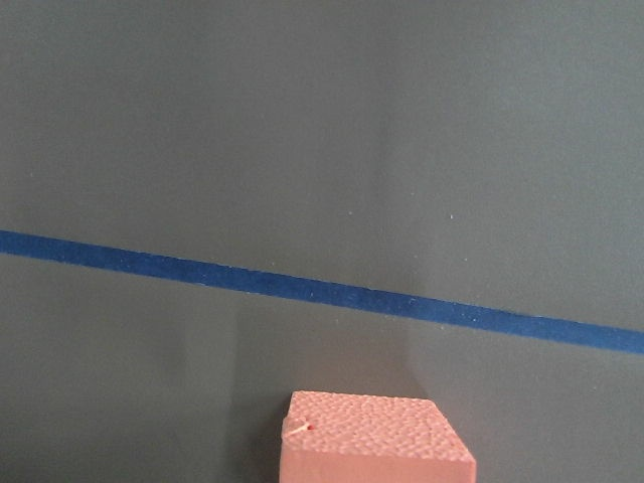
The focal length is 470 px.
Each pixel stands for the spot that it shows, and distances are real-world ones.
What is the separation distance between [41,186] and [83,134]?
0.026 meters

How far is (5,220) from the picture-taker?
7.25 inches

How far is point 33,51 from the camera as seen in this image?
186 mm

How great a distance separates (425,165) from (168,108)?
0.343ft

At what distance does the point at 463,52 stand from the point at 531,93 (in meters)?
0.032

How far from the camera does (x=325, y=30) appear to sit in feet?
0.611

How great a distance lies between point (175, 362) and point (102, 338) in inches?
1.20

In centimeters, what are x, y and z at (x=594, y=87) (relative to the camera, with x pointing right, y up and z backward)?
(10.9, 6.3, -18.6)

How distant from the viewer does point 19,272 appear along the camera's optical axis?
0.603 feet

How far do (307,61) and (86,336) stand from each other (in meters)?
0.140

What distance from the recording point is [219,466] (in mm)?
184

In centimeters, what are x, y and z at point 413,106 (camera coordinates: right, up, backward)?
(3.6, 5.5, -18.6)

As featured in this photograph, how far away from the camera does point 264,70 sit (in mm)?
186

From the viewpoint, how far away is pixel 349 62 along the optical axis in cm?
18.6

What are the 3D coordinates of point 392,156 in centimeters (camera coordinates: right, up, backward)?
(2.8, 3.5, -18.6)

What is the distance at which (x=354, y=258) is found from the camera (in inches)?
7.31

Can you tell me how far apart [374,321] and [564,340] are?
2.98 inches

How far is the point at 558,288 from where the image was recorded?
186mm
